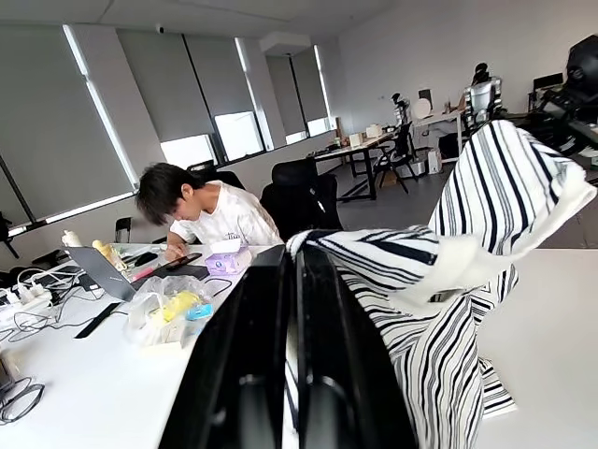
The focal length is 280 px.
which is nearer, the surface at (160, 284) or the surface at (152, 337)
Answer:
surface at (152, 337)
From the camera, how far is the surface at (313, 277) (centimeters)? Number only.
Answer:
7.3
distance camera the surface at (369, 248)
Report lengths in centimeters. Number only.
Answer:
9.5
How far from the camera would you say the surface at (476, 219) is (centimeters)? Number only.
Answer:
13.0
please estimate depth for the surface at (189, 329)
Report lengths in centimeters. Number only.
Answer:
67.0
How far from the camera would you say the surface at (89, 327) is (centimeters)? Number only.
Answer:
84.3
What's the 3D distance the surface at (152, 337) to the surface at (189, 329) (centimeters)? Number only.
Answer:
9.5
